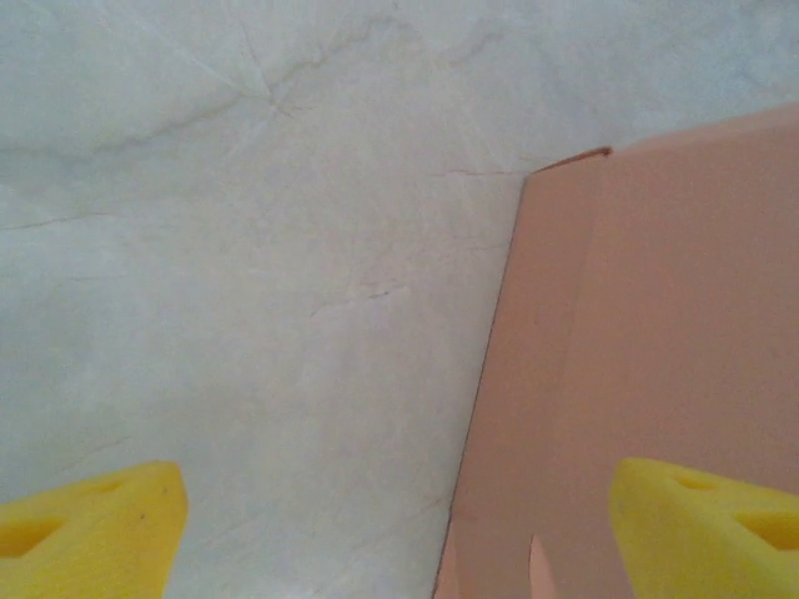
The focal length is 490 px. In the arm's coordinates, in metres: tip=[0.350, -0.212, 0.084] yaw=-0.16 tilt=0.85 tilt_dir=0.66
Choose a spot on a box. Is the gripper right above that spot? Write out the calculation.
Box: pixel (644, 333)
Where the gripper would land: (259, 444)
Error right in the picture ≈ 0.092 m
Error up in the picture ≈ 0.031 m
Picture right, in the arm's axes = (cos(yaw), sin(yaw)) = (cos(-0.16), sin(-0.16)) = (0.987, -0.159)
Picture up, in the arm's axes = (-sin(yaw), cos(yaw)) = (0.159, 0.987)
Move = error right × picture right + error up × picture up = 0.092 × (0.987, -0.159) + 0.031 × (0.159, 0.987) = (0.096, 0.016) m
Goal = tip + move = (0.350, -0.212) + (0.096, 0.016) = (0.446, -0.196) m
Length of the move = √(0.096² + 0.016²) = 0.097 m
Lined up (within 0.02 m)? 0.097 ≥ 0.02, so no
